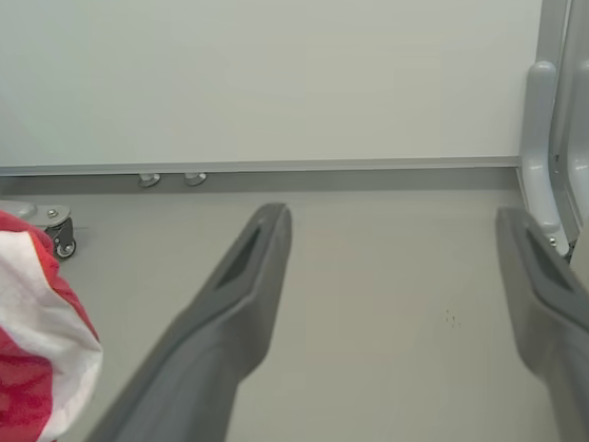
**Question:** Am I right that the spot at pixel 588,426 is closer to the camera than the spot at pixel 346,191, or not? (Y/N)
**Answer:** Y.

**Question:** What's the z-distance of the spot at pixel 376,55 from the camera? [cm]
**Answer:** 69.6 cm.

**Question:** What's the z-distance of the spot at pixel 355,379 from the camera? [cm]
**Answer:** 62.5 cm.

**Question:** What's the camera's distance to the spot at pixel 387,319? [cm]
**Answer:** 67.5 cm.

**Question:** Depth estimate for the spot at pixel 247,272, please. [cm]
**Answer:** 9.5 cm.

**Question:** What's the z-distance of the spot at pixel 537,260 from the camera? [cm]
**Answer:** 8.9 cm.

**Question:** What is the true 3D distance from the spot at pixel 387,319 to the spot at pixel 247,272? [cm]
**Answer:** 60.6 cm.

**Question:** Roughly how far is the spot at pixel 346,191 from the spot at pixel 588,426 in the actual scene? [cm]
**Answer:** 82.9 cm.

